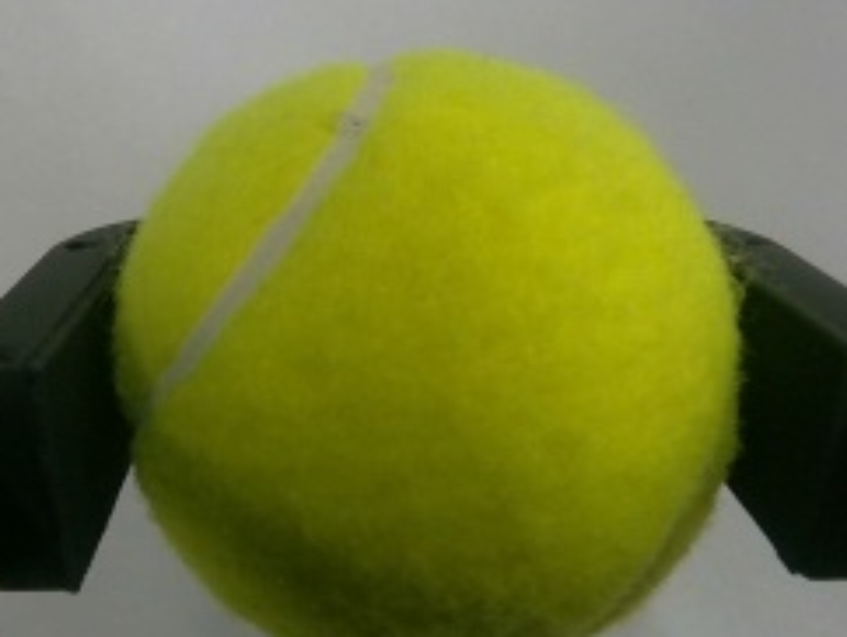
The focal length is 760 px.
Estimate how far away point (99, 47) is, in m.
0.189
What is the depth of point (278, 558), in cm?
7.1
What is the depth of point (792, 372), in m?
0.080
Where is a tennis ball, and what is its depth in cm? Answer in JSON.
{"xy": [428, 341], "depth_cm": 6.7}
